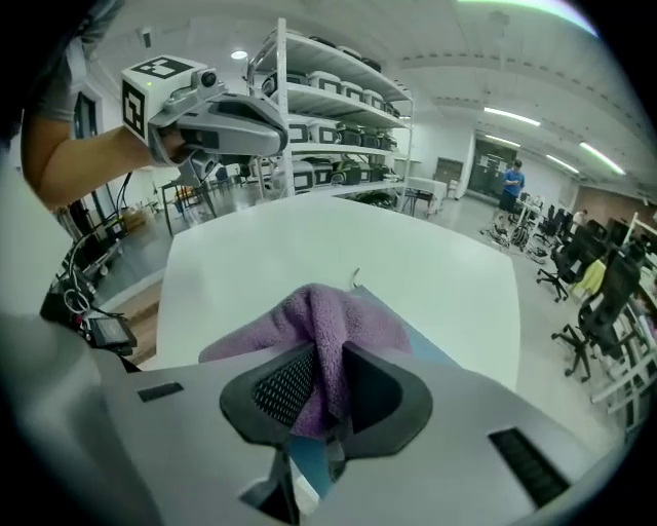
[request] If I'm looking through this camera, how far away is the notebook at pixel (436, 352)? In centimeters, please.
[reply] 12.1 cm
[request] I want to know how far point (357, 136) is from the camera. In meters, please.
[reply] 1.261 m
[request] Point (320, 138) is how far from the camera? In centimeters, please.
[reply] 105.5 cm
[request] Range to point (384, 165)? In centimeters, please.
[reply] 197.8 cm
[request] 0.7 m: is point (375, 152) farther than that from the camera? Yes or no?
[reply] yes
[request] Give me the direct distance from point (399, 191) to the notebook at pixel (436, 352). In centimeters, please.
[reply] 266.7 cm
